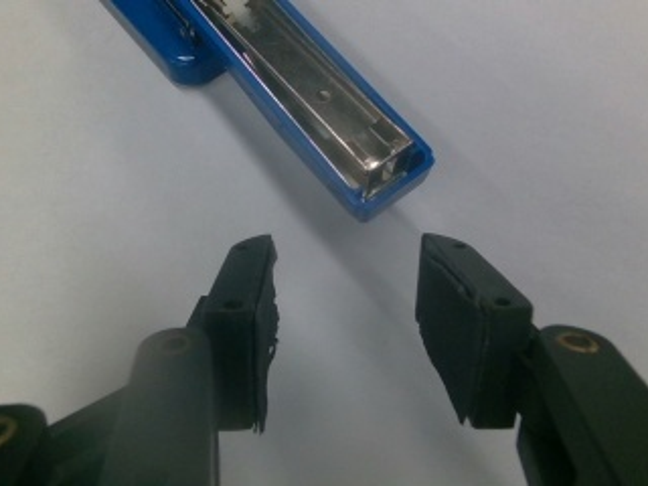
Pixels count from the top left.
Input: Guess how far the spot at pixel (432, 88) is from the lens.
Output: 15.6 centimeters
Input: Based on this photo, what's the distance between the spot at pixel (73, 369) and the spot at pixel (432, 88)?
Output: 14.9 centimeters
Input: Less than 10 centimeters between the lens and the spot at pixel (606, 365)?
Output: yes
